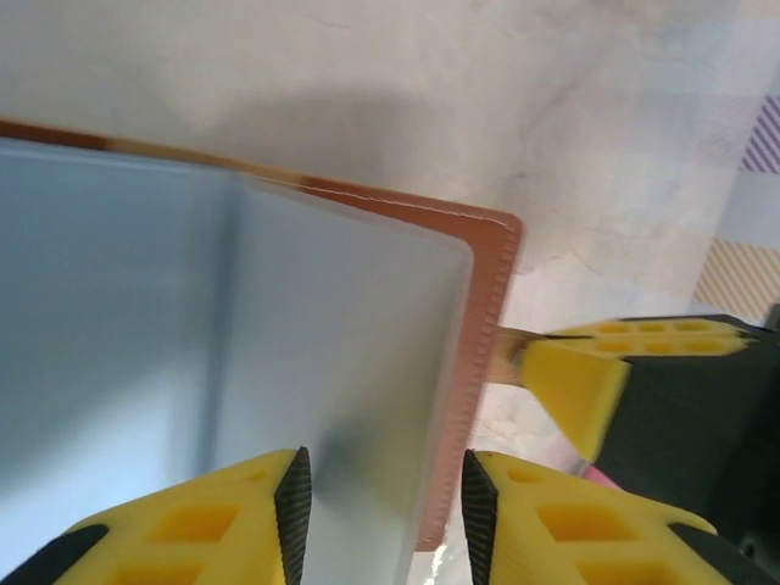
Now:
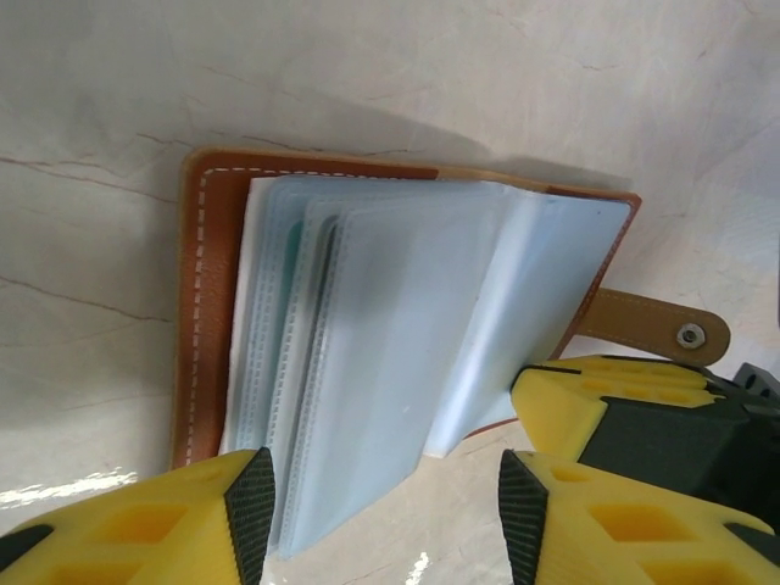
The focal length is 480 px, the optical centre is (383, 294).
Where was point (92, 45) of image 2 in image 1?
out of view
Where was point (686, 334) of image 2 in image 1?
moved
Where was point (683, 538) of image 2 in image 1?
on the gripper
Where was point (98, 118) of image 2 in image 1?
out of view
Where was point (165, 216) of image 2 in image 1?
out of view
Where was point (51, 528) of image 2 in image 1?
on the gripper
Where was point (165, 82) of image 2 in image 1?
out of view
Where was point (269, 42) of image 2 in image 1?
out of view
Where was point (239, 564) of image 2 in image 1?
on the gripper
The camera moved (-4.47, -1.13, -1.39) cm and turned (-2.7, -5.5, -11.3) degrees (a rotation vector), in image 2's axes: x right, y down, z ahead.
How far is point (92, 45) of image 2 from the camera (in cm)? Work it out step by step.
In image 1: out of view, so can't triangulate
Depth by eye ≈ 6.9 cm
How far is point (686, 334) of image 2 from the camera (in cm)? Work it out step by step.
In image 1: it moved, so can't triangulate
Depth by eye ≈ 17.7 cm
